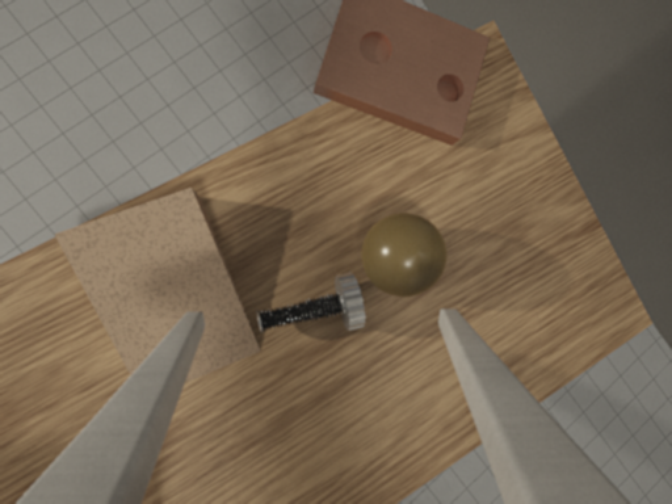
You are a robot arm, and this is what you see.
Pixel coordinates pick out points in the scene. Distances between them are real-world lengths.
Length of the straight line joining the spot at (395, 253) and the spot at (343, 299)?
Roughly 1.4 inches.
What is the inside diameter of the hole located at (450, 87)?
Roughly 0.6 inches.
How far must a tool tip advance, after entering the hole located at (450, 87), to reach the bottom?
Roughly 0.3 inches.
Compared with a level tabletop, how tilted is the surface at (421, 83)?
Roughly 0 deg.
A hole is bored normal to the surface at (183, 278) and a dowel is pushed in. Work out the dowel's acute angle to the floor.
Roughly 75 deg.
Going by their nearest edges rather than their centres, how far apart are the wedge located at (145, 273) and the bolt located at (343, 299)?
Roughly 0.3 inches.
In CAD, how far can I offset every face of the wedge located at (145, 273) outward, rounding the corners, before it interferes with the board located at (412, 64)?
Roughly 3.3 inches.
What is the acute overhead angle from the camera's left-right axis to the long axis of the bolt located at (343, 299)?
Roughly 12 deg.
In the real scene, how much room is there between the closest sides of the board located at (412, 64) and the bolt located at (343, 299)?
Roughly 3.5 inches.
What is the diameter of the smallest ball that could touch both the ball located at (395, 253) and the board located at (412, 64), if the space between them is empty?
Roughly 2.0 inches.
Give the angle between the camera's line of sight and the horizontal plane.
Roughly 80 deg.
